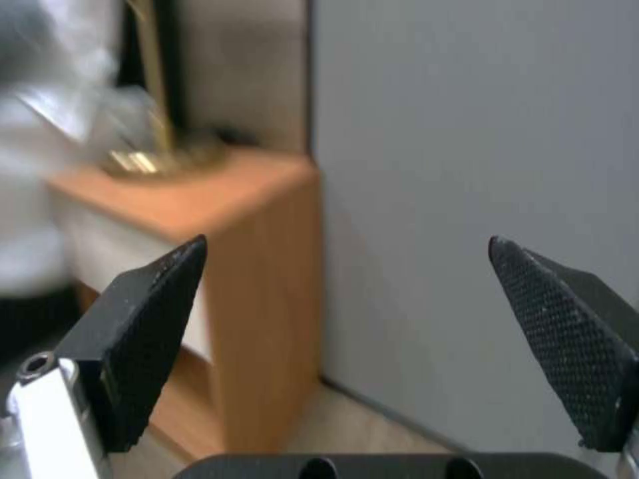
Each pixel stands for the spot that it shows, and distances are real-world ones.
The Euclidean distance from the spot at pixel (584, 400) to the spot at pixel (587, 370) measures 0.2 inches.
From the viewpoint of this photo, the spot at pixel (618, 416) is 2.9 inches away.
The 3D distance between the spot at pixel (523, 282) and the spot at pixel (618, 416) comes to 1.4 inches.
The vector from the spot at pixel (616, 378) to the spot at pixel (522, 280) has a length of 1.3 inches.
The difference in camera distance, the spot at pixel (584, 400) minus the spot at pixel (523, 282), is -0.9 inches.
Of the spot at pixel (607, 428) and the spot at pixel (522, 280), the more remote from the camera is the spot at pixel (522, 280).
